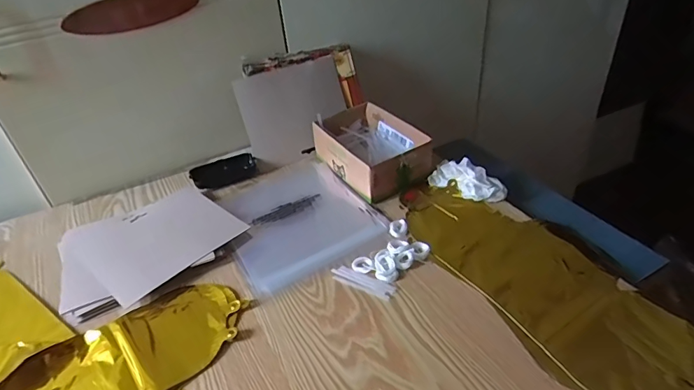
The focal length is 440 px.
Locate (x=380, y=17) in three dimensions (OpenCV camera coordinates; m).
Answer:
(0.079, -0.414, 1.028)

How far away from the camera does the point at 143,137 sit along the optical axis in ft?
2.90

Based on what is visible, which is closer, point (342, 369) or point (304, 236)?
point (342, 369)

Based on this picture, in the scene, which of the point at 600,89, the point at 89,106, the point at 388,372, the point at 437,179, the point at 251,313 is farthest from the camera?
the point at 600,89

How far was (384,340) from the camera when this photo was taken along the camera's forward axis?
49.8 cm

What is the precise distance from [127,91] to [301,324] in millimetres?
602

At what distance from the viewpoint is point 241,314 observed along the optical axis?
538 millimetres

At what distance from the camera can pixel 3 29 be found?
0.61 m

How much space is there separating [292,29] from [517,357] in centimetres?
97.6

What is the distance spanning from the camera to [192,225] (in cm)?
66.5

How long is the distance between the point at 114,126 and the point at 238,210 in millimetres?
351

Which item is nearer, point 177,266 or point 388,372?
point 388,372

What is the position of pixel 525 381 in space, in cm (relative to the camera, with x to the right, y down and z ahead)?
(18.0, 18.9, 44.7)

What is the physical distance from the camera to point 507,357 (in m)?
0.47

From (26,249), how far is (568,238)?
798mm

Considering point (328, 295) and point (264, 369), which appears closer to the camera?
point (264, 369)

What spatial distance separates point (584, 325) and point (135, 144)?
0.83m

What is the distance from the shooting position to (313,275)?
1.924 feet

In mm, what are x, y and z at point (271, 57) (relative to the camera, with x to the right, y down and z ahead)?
(-140, -254, 817)

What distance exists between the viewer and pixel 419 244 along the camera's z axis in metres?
0.61

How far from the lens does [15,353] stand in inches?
19.45

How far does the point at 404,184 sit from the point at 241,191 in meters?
0.28

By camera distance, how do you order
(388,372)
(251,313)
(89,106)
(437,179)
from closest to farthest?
(388,372) → (251,313) → (437,179) → (89,106)
